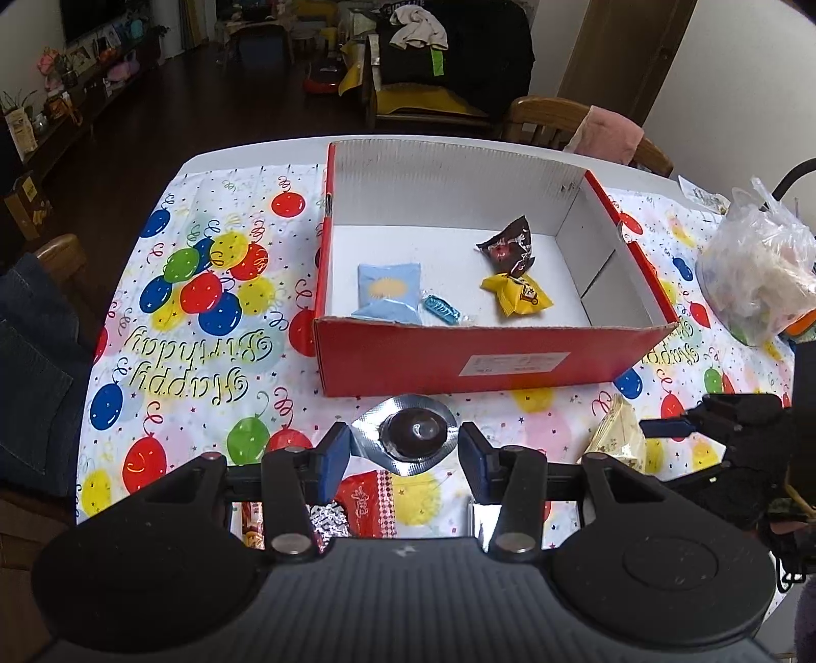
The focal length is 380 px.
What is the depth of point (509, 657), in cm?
3.5
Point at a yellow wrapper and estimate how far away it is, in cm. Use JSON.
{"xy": [519, 296], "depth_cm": 35.3}
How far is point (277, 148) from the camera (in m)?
0.490
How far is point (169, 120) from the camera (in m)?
1.891
